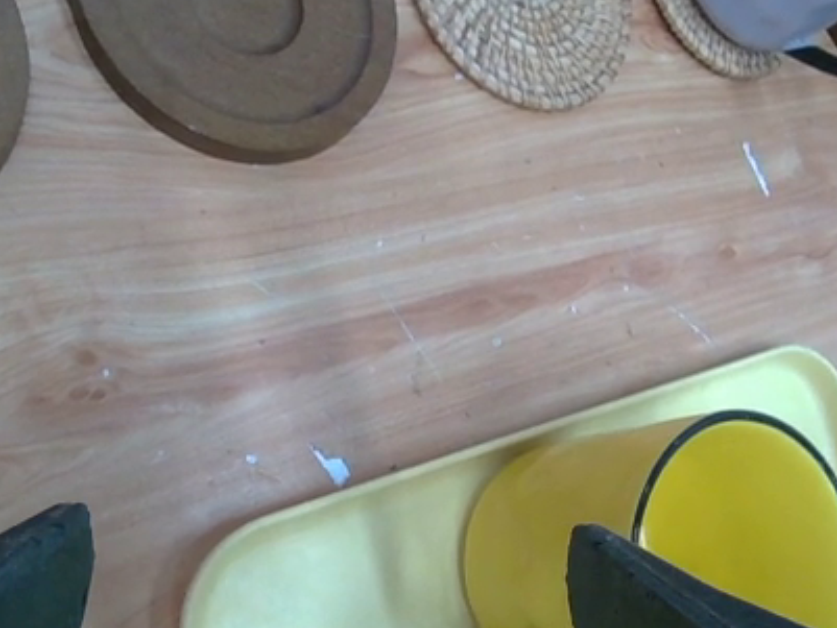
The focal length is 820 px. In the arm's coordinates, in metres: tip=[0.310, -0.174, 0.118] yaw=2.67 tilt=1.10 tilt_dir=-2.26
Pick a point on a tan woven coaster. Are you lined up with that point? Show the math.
Tan woven coaster: pixel (522, 3)
Where the gripper would land if lowered vertically: (192, 551)
Error right in the picture ≈ 0.115 m
Error up in the picture ≈ 0.213 m
Picture right, in the arm's axes = (cos(yaw), sin(yaw)) = (cos(2.67), sin(2.67)) = (-0.891, 0.454)
Picture up, in the arm's axes = (-sin(yaw), cos(yaw)) = (-0.454, -0.891)
Move = error right × picture right + error up × picture up = 0.115 × (-0.891, 0.454) + 0.213 × (-0.454, -0.891) = (-0.199, -0.138) m
New position = tip + move = (0.310, -0.174) + (-0.199, -0.138) = (0.111, -0.312) m
Length of the move = √((-0.199)² + (-0.138)²) = 0.242 m
Lined up (within 0.02 m)? 0.242 ≥ 0.02, so no
